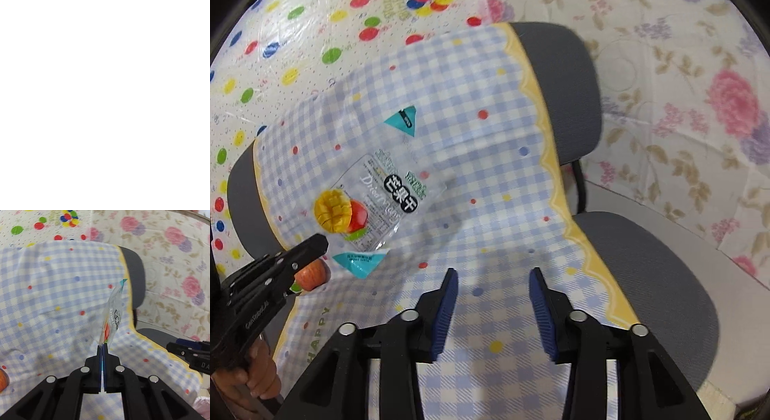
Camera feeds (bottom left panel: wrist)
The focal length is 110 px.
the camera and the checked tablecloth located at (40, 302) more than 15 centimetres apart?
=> Yes
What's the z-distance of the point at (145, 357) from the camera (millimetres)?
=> 301 millimetres
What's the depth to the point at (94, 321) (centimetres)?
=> 34.2 centimetres
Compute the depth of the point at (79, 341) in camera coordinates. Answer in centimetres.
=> 32.9 centimetres
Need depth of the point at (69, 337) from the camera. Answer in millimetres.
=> 302 millimetres
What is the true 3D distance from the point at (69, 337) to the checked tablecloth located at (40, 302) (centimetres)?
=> 13.4 centimetres
